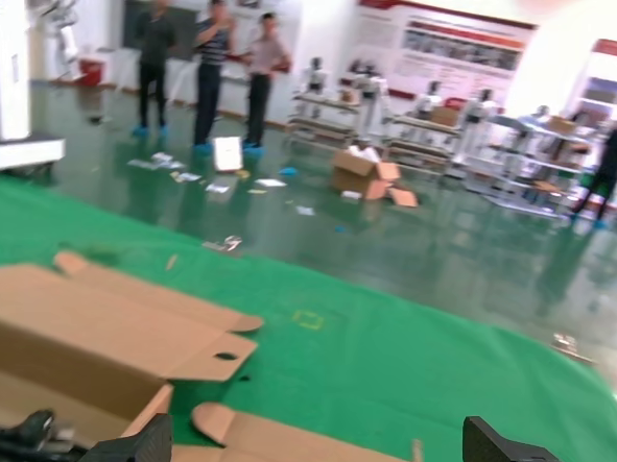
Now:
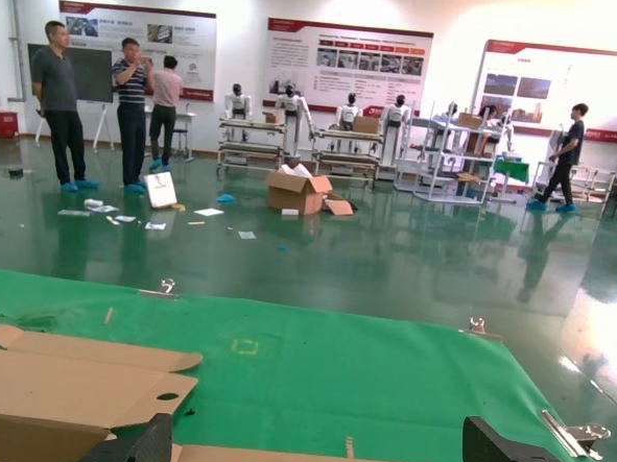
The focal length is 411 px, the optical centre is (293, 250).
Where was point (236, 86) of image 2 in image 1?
[316, 60]
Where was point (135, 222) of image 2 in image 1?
[197, 182]
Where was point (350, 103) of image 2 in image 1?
[431, 92]
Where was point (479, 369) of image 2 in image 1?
[568, 394]
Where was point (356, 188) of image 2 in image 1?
[422, 181]
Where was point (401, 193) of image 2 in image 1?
[469, 193]
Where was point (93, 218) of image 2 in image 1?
[158, 172]
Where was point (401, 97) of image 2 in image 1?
[486, 92]
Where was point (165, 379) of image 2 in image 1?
[223, 337]
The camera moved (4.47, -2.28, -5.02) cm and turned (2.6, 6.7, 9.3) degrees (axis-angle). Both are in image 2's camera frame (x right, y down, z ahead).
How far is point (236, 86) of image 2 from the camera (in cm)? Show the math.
In image 1: (316, 60)
Lens distortion: small
Corrected for the turn = (316, 60) rotated by (-2.6, -6.7, -9.3) degrees = (239, 84)
Disparity in x = 239 - 236 = 3 px, too small to triangulate
Depth by eye ≈ 568.7 cm
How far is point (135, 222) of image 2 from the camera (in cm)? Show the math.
In image 1: (197, 182)
Lens distortion: small
Corrected for the turn = (197, 182) rotated by (-2.6, -6.7, -9.3) degrees = (137, 220)
Disparity in x = 137 - 135 = 2 px, too small to triangulate
Depth by eye ≈ 362.1 cm
